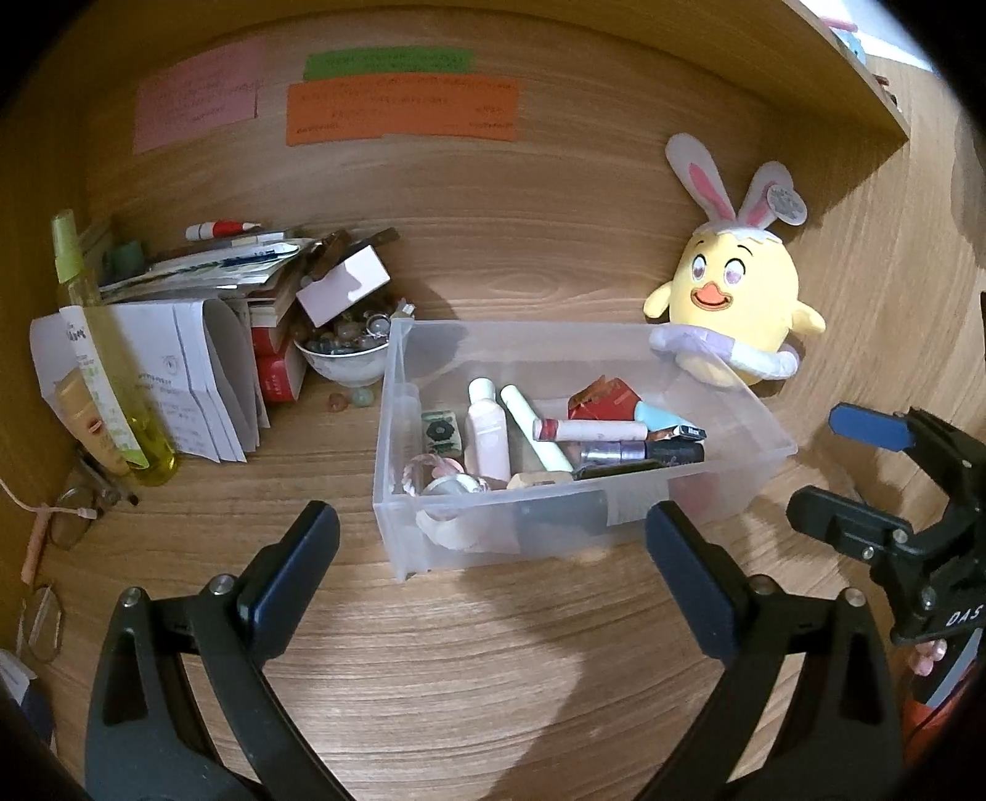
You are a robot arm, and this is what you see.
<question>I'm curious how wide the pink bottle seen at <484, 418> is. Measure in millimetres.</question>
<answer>Approximately 29 mm.</answer>
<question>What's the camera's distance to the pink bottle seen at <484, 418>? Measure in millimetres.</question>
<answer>I'd estimate 276 mm.</answer>
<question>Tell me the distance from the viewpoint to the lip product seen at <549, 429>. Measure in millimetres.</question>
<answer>Maybe 252 mm.</answer>
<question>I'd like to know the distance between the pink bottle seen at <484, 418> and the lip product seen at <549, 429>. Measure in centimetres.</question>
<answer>Best guess: 5.0 cm.</answer>
